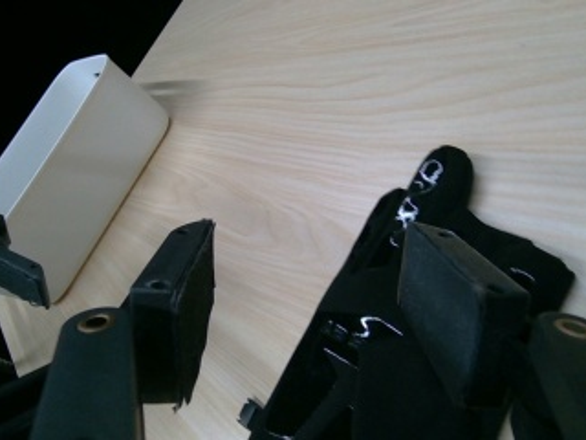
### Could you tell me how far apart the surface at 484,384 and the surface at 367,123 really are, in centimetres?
I'd say 22.2cm.

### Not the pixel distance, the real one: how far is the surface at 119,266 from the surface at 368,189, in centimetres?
approx 26.3cm

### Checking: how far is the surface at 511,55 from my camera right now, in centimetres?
Roughly 23.1cm.

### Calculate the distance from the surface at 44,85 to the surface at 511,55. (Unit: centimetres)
117.8cm

